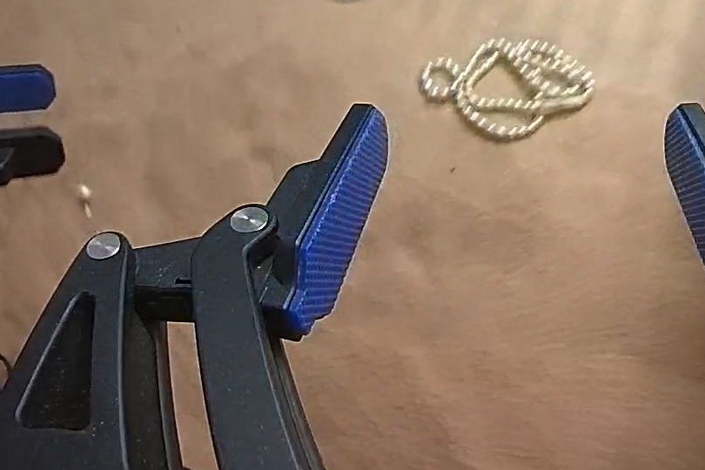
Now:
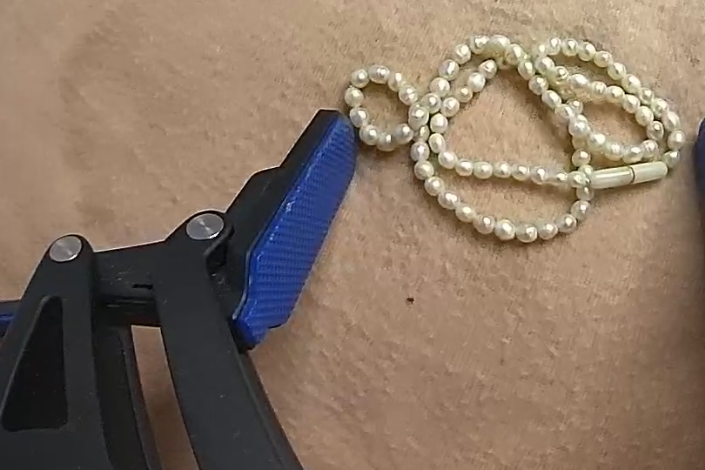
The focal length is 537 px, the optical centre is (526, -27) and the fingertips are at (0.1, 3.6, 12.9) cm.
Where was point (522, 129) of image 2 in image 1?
[509, 85]
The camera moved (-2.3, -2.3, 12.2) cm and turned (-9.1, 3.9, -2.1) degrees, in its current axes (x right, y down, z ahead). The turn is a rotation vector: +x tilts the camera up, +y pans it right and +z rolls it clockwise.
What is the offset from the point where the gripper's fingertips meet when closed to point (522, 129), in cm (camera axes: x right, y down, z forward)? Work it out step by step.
Same point in image 1: (509, 85)
Lens distortion: small
Without the rotation = (509, 85) rotated by (9.1, -3.9, 2.1) degrees = (470, -3)
Parallax in y = -3 - 129 = -132 px
Pixels from centre = -3 - (-27) = 24 px
Depth = (focal length * move down - pixels from centre * move ahead) / parallax = (537 * (-2.3) - 24 * 12.2) / (-132) = (-1235.1 - 292.8) / (-132) = -1527.9 / (-132) = 11.6 cm
Right of the camera = (x - centre x) * depth / focal length = (522 - 526) * 11.6 / 537 = -0.1 cm
Down from the camera = (y - centre y) * depth / focal length = (129 - (-27)) * 11.6 / 537 = 3.4 cm
Offset = (right, down, depth) - fingertips = (-0.1, 3.4, 11.6) - (0.1, 3.6, 12.9) = (-0.2, -0.2, -1.3) cm
Between the fingers? yes
